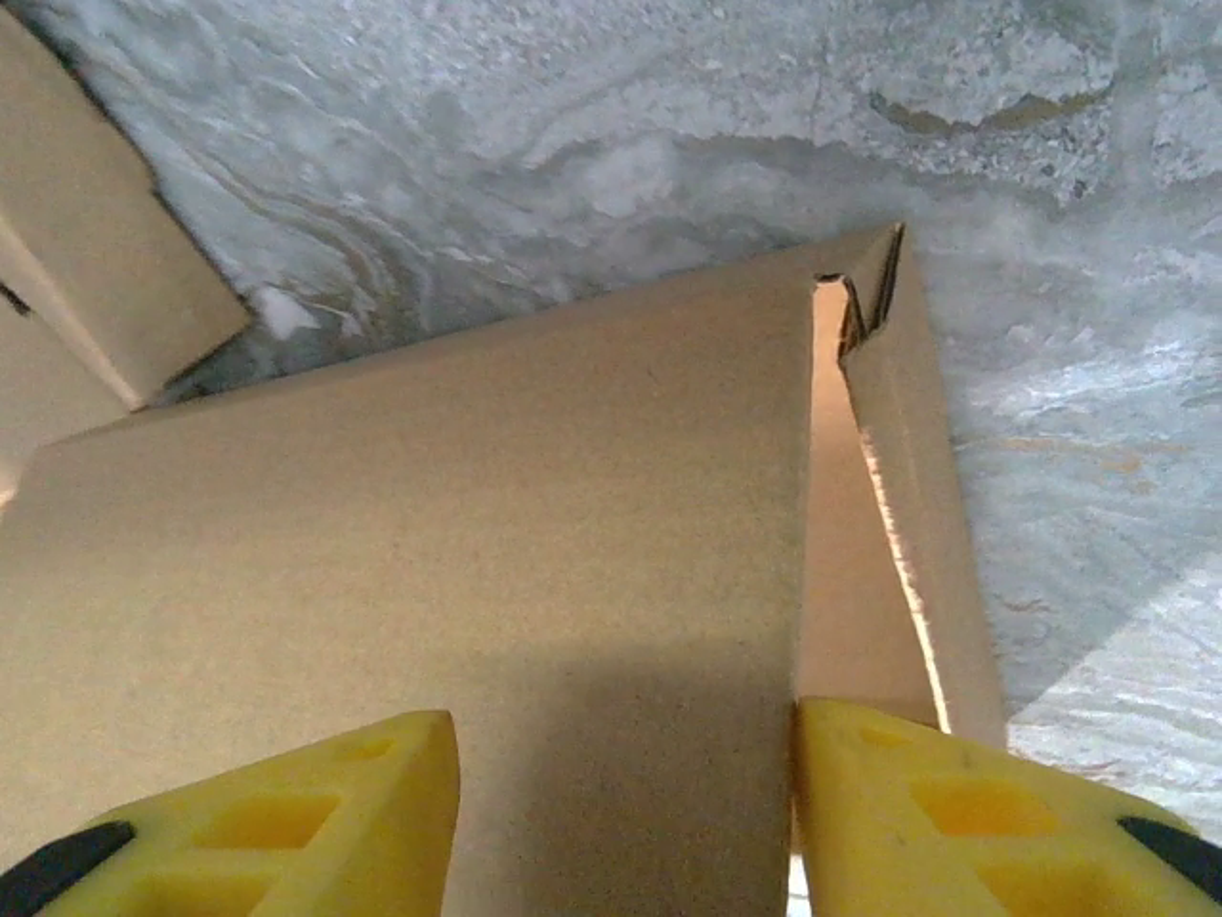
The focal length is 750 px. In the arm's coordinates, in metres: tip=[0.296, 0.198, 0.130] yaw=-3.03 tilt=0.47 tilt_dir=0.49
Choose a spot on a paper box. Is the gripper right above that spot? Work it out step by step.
Paper box: at (562, 526)
Going straight down, the gripper lands at: (652, 682)
Gap right in the picture ≈ -0.025 m
Gap up in the picture ≈ 0.004 m
Picture right, in the arm's axes = (cos(yaw), sin(yaw)) = (cos(-3.03), sin(-3.03)) = (-0.994, -0.111)
Picture up, in the arm's axes = (-sin(yaw), cos(yaw)) = (0.111, -0.994)
Move = gap right · picture right + gap up · picture up = -0.025 · (-0.994, -0.111) + 0.004 · (0.111, -0.994) = (0.025, -0.001) m
New position = tip + move = (0.296, 0.198) + (0.025, -0.001) = (0.321, 0.197) m
Length of the move = √(0.025² + (-0.001)²) = 0.025 m
Lined up (within 0.02 m)? 0.025 ≥ 0.02, so no
